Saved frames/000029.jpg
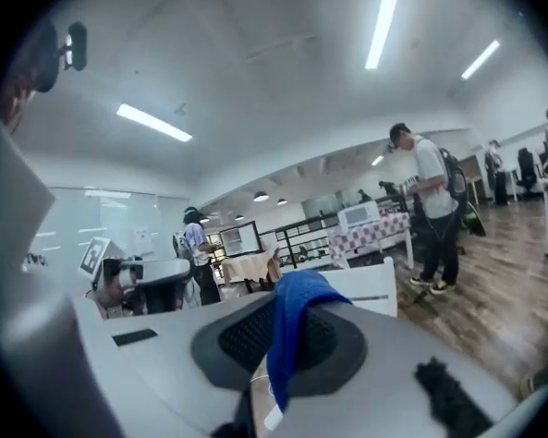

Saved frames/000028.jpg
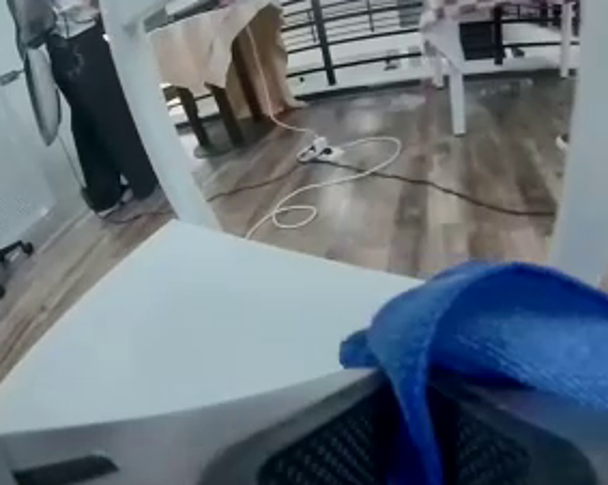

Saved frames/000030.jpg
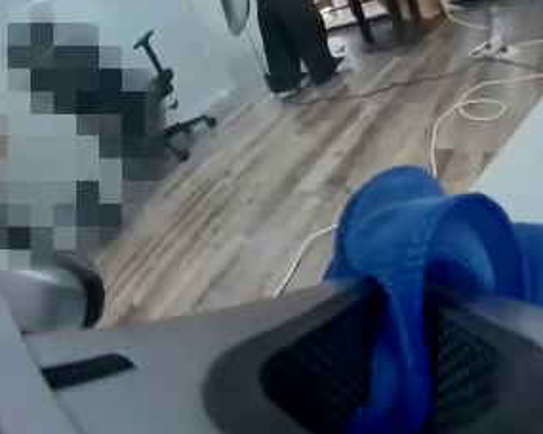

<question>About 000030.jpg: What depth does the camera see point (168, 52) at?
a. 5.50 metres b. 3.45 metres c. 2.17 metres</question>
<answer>c</answer>
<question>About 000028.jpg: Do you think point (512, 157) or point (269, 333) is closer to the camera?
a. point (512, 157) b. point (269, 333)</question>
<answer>b</answer>
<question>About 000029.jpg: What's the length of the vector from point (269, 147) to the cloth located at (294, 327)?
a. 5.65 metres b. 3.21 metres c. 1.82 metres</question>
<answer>b</answer>
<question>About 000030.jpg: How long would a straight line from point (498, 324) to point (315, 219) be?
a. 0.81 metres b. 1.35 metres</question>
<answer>a</answer>
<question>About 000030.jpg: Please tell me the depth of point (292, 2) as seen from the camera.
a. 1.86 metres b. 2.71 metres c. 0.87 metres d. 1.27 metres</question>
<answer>d</answer>
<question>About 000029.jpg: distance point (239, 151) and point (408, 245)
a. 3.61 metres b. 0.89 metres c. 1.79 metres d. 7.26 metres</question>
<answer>a</answer>
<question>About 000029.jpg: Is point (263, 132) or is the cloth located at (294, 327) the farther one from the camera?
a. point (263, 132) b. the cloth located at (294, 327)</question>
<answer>a</answer>
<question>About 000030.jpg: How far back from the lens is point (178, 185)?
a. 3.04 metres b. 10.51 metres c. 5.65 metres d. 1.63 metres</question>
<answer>d</answer>
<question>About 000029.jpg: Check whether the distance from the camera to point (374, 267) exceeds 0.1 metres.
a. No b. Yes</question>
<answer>b</answer>
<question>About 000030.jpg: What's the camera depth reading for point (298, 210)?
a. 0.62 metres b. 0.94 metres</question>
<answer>b</answer>
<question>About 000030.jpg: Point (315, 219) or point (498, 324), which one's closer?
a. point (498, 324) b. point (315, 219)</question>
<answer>a</answer>
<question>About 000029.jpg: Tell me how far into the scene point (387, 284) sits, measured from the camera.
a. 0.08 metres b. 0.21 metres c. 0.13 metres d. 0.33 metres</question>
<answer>d</answer>
